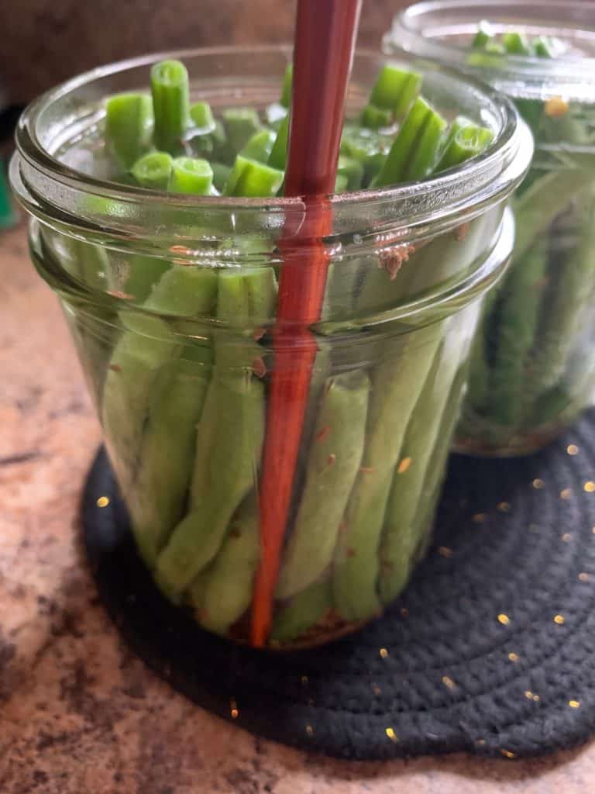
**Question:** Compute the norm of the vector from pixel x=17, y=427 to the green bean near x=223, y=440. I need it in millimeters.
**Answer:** 101 millimetres

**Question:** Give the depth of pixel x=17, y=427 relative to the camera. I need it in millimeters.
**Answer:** 272 millimetres

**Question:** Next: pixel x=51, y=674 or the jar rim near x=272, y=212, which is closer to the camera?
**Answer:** the jar rim near x=272, y=212

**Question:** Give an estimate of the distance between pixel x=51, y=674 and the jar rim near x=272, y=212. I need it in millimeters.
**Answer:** 105 millimetres

